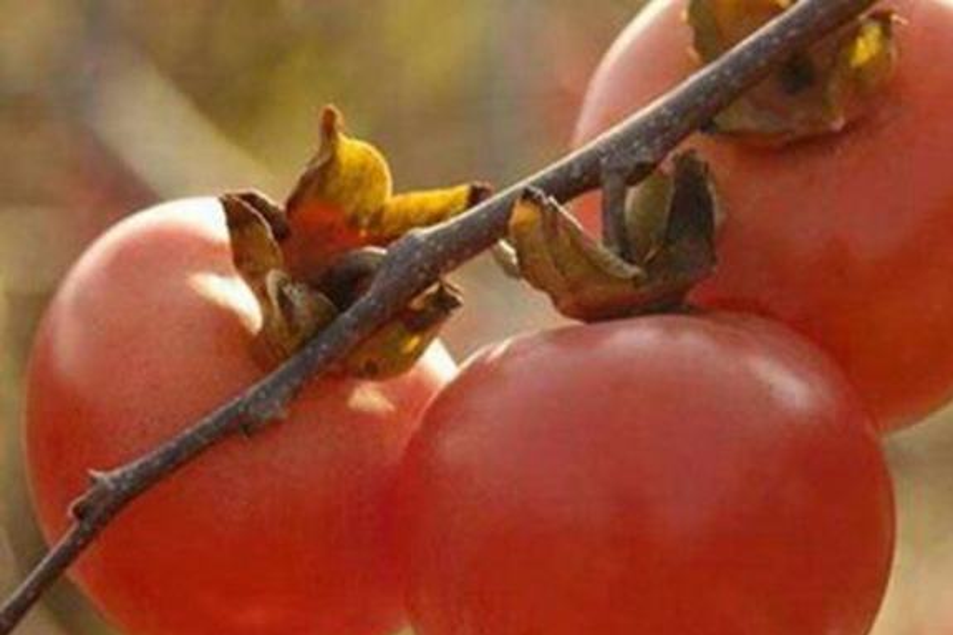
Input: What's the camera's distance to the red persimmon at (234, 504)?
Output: About 51.6 centimetres
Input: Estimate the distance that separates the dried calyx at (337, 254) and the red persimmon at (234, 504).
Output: About 2.8 centimetres
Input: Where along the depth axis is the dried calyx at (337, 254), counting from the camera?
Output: About 52.1 centimetres
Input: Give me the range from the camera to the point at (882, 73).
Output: About 52.6 centimetres
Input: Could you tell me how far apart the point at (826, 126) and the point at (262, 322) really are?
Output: About 6.1 centimetres
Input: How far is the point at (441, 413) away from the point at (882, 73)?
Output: About 6.0 centimetres
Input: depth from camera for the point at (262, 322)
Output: About 51.5 centimetres
